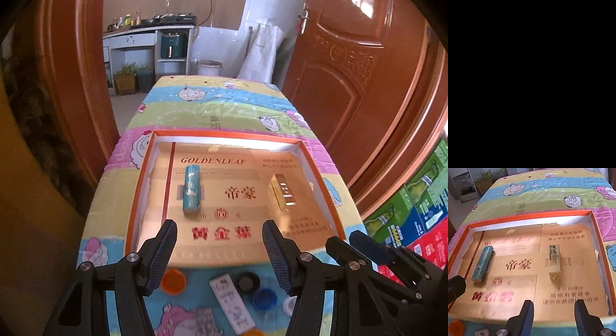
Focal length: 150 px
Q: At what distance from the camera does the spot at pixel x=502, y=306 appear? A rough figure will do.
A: 8in
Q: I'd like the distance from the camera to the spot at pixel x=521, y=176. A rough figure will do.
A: 25in
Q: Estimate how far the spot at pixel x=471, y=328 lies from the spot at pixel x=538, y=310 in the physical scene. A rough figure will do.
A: 5in
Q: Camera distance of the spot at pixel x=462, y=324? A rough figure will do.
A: 8in
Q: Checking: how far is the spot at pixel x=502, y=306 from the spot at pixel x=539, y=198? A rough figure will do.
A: 13in
